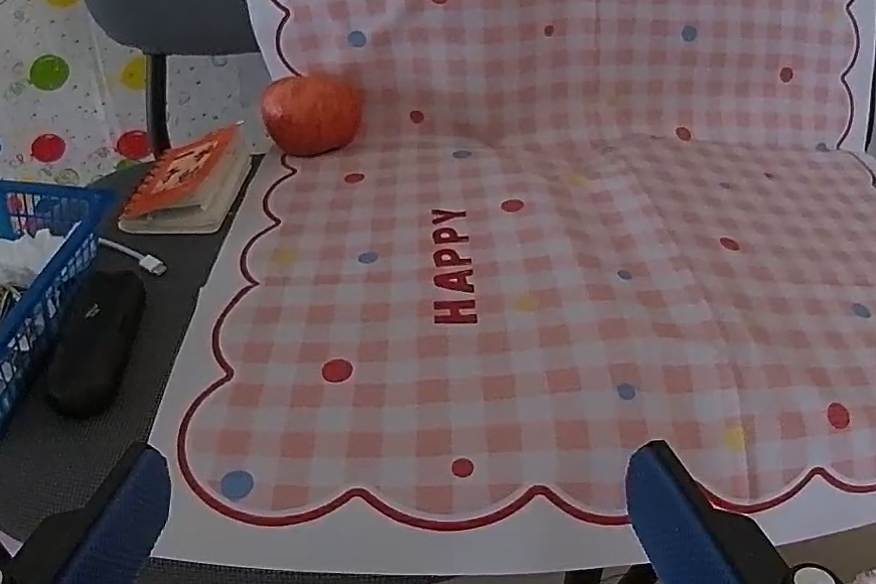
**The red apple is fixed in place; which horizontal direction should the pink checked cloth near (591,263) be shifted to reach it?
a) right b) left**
b)

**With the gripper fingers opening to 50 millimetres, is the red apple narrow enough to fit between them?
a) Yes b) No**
b)

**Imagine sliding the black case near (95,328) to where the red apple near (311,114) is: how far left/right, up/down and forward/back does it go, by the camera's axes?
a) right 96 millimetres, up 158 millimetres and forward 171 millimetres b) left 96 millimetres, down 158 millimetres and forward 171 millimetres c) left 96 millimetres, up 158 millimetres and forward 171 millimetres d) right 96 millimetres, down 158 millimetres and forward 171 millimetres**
a)

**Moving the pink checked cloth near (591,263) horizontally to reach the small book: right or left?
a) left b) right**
a)

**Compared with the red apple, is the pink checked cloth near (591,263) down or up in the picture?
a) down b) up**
a)

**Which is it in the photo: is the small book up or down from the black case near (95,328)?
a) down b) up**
b)

